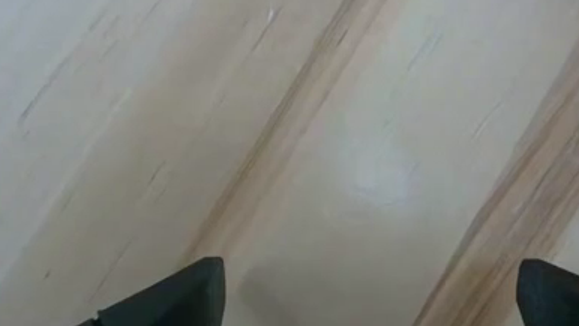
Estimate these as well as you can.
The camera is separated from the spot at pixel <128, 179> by 118 mm.
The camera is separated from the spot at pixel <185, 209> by 118 mm.
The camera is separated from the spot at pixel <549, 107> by 123 mm.
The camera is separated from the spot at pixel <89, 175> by 118 mm.
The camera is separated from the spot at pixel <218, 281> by 101 mm.
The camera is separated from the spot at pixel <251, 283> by 117 mm.
